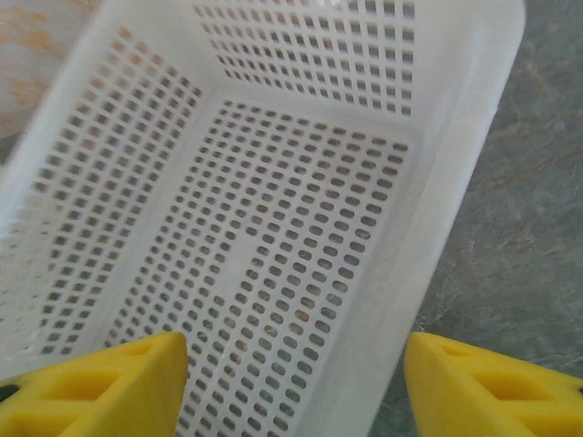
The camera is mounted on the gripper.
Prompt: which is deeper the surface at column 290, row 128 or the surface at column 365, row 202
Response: The farther one is the surface at column 290, row 128.

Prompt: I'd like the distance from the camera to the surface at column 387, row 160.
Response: About 247 millimetres from the camera.

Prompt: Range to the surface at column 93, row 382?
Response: Looks like 72 millimetres.

